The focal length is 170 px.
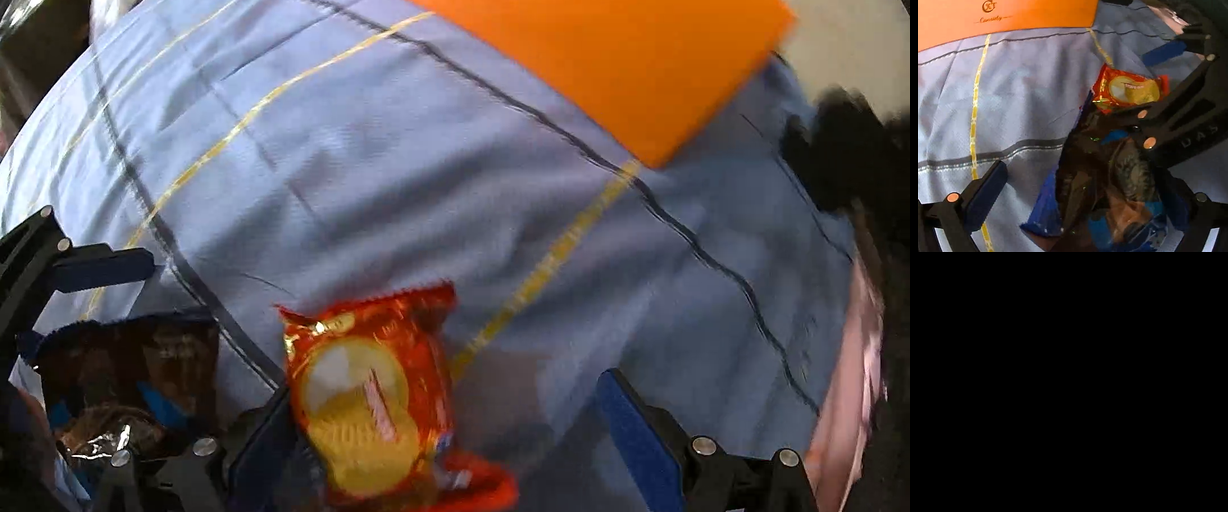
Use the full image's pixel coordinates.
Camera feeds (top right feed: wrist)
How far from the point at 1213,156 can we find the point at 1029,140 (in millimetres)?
182

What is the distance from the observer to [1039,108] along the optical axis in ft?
0.437

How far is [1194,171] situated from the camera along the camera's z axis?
0.124 metres

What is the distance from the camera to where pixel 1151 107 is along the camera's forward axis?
3.82 inches

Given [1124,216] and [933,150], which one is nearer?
[1124,216]

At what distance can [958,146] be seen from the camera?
0.370 feet

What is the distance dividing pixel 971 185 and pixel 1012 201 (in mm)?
32

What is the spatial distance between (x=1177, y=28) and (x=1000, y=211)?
45.3 centimetres

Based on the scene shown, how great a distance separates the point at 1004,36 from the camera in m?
0.194

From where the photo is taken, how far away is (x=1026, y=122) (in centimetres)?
12.6

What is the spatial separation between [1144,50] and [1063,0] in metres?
0.134

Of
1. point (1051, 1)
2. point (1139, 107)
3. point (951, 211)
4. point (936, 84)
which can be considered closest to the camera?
point (951, 211)

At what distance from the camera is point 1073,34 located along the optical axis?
0.679ft

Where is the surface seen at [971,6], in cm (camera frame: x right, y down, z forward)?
(-13.8, -15.5, 15.2)

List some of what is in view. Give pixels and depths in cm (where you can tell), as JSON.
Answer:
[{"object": "light blue tablecloth", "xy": [941, 112], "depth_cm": 12.5}, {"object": "red packet", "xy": [1129, 90]}]

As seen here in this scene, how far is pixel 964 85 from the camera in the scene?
5.60 inches

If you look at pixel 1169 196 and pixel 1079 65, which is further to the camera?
pixel 1079 65

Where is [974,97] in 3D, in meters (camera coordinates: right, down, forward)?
(-0.091, -0.025, 0.136)
